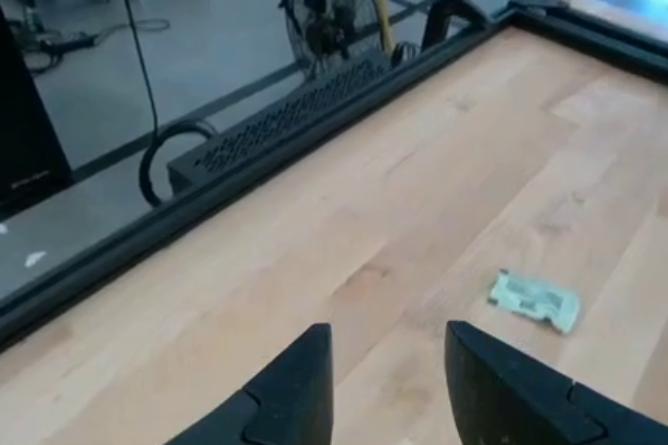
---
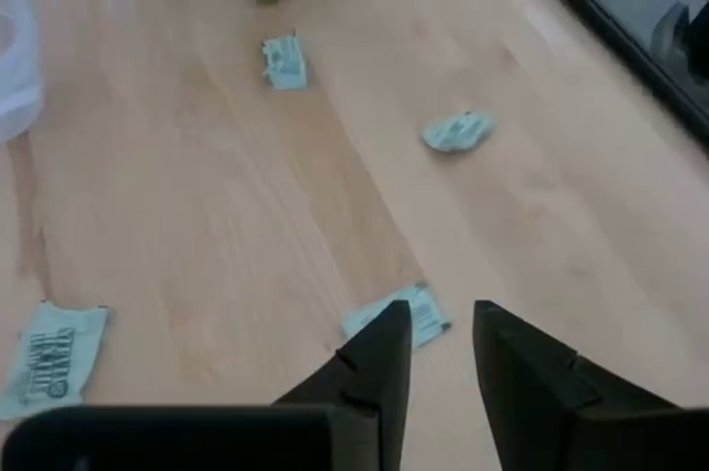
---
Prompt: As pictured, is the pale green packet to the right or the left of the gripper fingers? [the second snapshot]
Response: left

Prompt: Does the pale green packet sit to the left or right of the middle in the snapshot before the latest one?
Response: right

